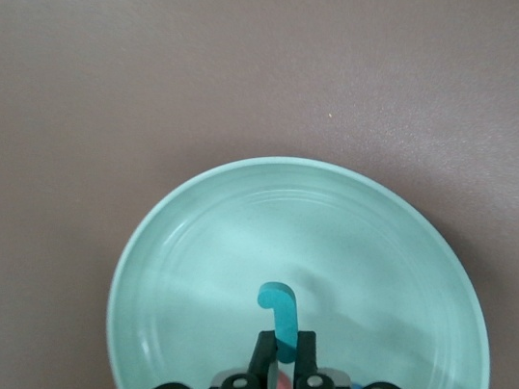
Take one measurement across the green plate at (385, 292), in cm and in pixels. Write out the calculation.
True size ≈ 18.0 cm
Edge pixels: (116, 270), (477, 302)
Size in the image = √((477 - 116)² + (302 - 270)²) = 362 px
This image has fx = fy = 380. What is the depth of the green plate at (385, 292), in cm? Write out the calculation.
Depth = focal length × true size / size in the image = 380 × 18.0 / 362 = 18.9 cm
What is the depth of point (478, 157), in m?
0.179
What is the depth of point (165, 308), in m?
0.211
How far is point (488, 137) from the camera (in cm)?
17.7
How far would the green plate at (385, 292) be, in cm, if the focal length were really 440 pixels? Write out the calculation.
Depth = focal length × true size / size in the image = 440 × 18.0 / 362 = 21.9 cm
